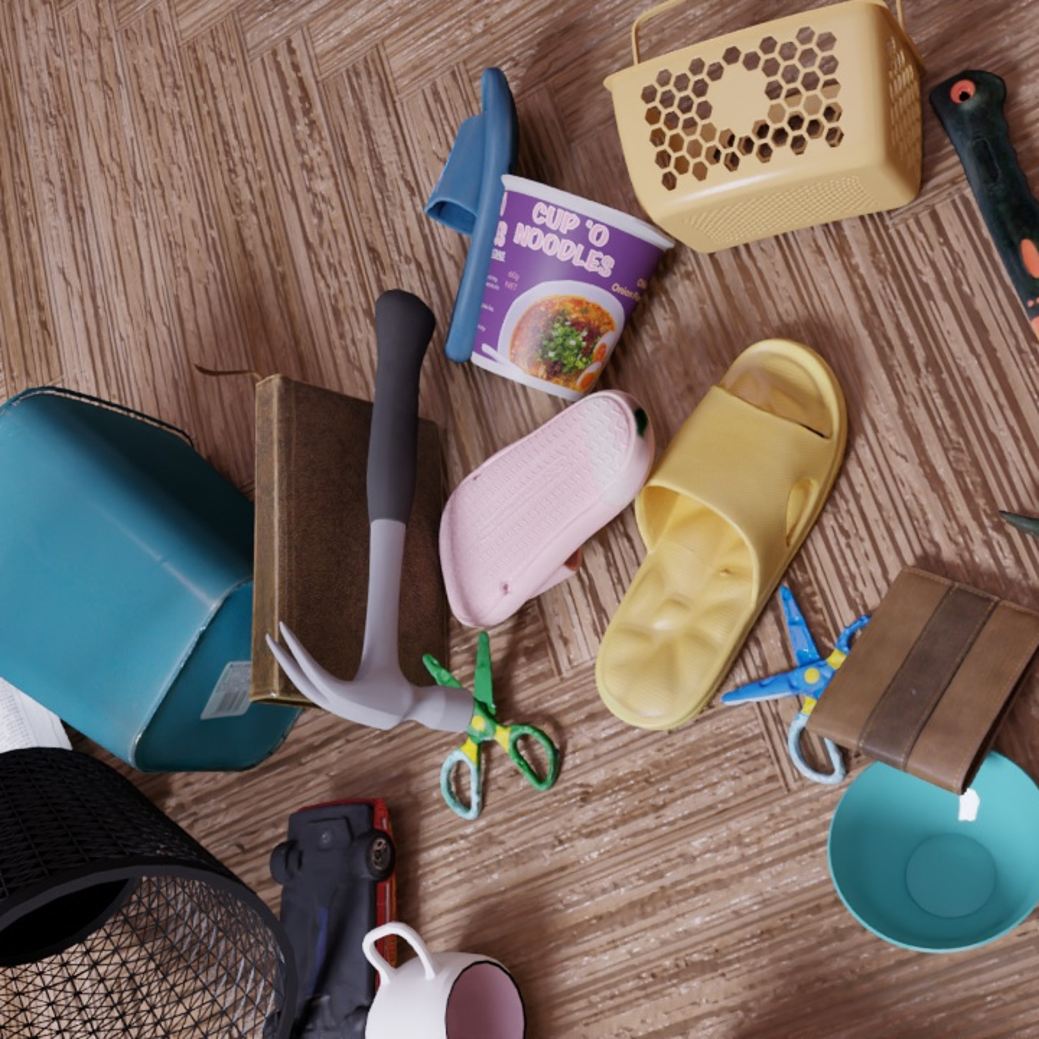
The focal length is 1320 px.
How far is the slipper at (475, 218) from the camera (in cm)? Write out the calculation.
Edge pixels: (504, 75), (445, 350)
Physical size across the view ≈ 19.9 cm
Size in pixels = sqrt((504 - 445)^2 + (350 - 75)^2) = 281 px
Distance from the camera = focal length * physical size / size in pixels = 1320 * 19.9 / 281 = 93.5 cm
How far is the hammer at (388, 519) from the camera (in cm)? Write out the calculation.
Edge pixels: (390, 290), (435, 731)
Physical size across the view ≈ 28.7 cm
Size in pixels = sqrt((435 - 390)^2 + (731 - 290)^2) = 443 px
Distance from the camera = focal length * physical size / size in pixels = 1320 * 28.7 / 443 = 85.5 cm
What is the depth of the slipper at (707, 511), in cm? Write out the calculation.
Edge pixels: (818, 354), (611, 713)
Physical size across the view ≈ 25.6 cm
Size in pixels = sqrt((818 - 611)^2 + (713 - 354)^2) = 414 px
Distance from the camera = focal length * physical size / size in pixels = 1320 * 25.6 / 414 = 81.6 cm
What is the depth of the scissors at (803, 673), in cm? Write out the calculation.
Edge pixels: (866, 615), (806, 778)
Physical size across the view ≈ 10.5 cm
Size in pixels = sqrt((866 - 806)^2 + (778 - 615)^2) = 174 px
Distance from the camera = focal length * physical size / size in pixels = 1320 * 10.5 / 174 = 79.7 cm
